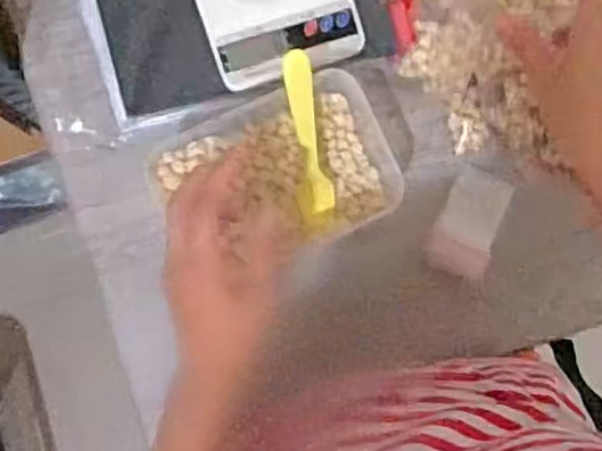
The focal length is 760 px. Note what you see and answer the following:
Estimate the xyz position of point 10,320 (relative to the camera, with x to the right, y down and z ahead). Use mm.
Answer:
(-533, 176, 1409)

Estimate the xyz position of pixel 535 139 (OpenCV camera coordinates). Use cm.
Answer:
(21.1, -7.7, 68.3)

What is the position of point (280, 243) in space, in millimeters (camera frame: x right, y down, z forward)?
(-18, 16, 674)

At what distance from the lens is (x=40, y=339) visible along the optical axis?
4.634 feet

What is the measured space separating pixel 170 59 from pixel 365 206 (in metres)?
0.22

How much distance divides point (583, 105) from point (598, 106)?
0.01 meters

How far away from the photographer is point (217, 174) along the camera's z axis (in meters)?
0.48

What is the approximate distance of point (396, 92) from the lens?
703mm

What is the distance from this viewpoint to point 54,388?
4.640 ft

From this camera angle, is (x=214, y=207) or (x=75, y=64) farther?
(x=75, y=64)

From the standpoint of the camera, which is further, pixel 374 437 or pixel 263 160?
pixel 263 160

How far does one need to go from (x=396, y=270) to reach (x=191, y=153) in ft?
0.70

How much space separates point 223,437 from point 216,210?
0.14 metres

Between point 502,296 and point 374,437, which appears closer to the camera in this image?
point 374,437

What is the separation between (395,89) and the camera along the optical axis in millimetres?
702

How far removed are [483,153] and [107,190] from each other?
339 mm

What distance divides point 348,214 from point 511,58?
19.9 cm

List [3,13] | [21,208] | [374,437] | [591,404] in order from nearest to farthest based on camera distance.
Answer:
[374,437]
[591,404]
[3,13]
[21,208]

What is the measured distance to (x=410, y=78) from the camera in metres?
0.69

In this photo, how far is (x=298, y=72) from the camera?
60.6cm

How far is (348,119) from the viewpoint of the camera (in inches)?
26.39

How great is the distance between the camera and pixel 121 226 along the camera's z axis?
68.8 centimetres

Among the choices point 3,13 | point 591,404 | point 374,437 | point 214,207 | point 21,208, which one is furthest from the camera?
point 21,208
